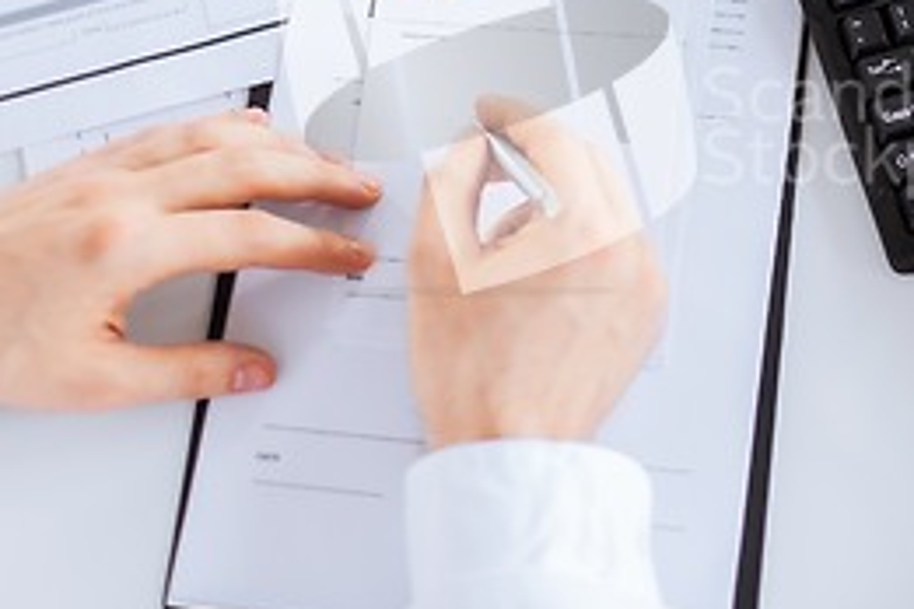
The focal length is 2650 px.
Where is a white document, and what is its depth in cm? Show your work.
Location: (351, 337)
Opposite edges: (169, 603), (800, 43)
Size in pixels = √((800 − 169)² + (603 − 43)²) = 844 px
Actual size ≈ 32.1 cm
Depth = focal length × actual size / size in pixels = 2650 × 32.1 / 844 = 100.8 cm
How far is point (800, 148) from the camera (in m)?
1.06
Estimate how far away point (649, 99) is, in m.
1.06
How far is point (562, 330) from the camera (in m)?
1.01
